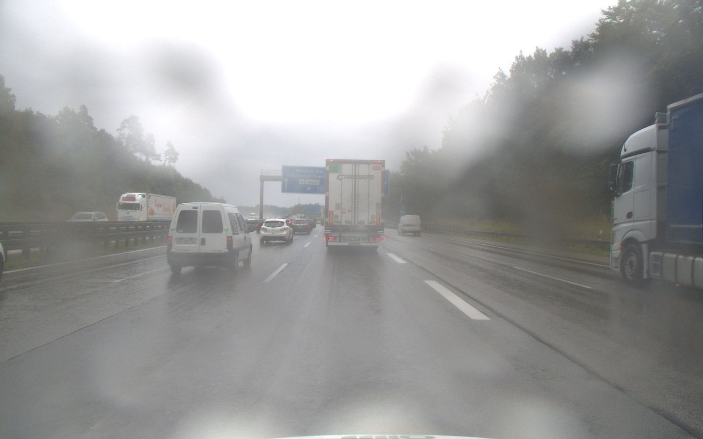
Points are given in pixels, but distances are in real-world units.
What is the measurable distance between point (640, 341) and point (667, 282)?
597 cm

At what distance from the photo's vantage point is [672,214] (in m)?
12.8

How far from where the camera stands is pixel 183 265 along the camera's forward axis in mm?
15329

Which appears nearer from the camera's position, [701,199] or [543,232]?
[701,199]

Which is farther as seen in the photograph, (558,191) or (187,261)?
(558,191)

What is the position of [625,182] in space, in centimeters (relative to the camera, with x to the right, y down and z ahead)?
(659, -79, 1455)

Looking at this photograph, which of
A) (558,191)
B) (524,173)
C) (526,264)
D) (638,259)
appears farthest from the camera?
(524,173)

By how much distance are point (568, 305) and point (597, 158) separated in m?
43.5

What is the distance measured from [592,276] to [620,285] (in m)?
2.37

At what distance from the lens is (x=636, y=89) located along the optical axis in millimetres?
48115

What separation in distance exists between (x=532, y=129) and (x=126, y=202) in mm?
44643

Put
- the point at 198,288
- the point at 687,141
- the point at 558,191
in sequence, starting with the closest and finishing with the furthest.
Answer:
the point at 687,141, the point at 198,288, the point at 558,191

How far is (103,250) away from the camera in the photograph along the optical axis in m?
26.0

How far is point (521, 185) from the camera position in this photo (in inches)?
2868

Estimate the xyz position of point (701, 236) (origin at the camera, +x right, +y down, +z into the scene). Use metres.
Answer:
(6.83, 0.39, 11.72)

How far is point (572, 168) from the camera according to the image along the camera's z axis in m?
67.7

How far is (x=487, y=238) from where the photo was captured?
5532 cm

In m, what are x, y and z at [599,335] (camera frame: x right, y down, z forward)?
(3.33, 1.56, 8.13)

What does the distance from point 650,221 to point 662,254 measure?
1.02 meters

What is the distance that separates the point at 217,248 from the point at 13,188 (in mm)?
72714

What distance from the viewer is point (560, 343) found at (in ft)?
24.8

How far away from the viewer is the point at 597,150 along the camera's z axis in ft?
162

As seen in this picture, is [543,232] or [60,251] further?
[543,232]
